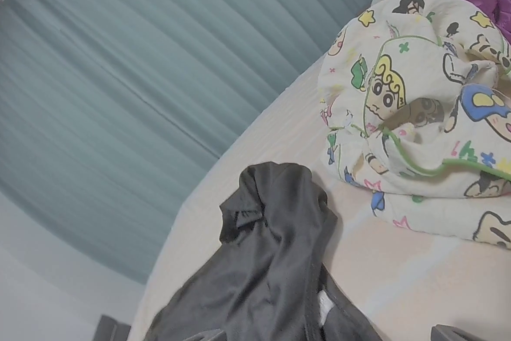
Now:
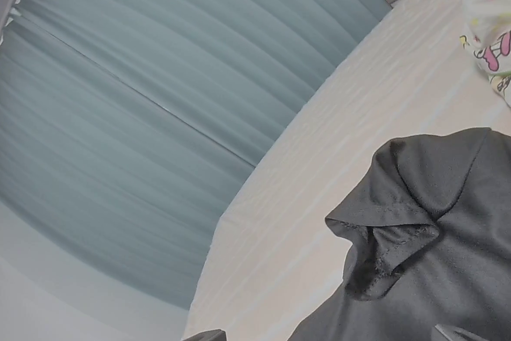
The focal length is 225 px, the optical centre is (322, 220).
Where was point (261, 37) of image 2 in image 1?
[235, 41]
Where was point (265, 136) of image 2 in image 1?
[231, 131]
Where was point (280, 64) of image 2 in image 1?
[251, 67]
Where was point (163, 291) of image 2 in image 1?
[126, 269]
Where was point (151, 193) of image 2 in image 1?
[122, 175]
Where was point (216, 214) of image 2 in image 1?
[180, 199]
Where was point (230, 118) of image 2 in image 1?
[200, 112]
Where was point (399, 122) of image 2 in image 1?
[290, 149]
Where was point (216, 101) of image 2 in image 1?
[189, 95]
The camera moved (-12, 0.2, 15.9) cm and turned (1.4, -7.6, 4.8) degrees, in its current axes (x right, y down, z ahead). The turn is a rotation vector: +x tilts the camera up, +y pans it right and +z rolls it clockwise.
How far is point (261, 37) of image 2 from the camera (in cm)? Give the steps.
In image 1: (235, 41)
Lens distortion: too large to triangulate
Depth by eye ≈ 100.6 cm
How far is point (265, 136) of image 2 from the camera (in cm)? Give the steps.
In image 1: (231, 131)
Lens distortion: too large to triangulate
Depth by eye ≈ 130.9 cm
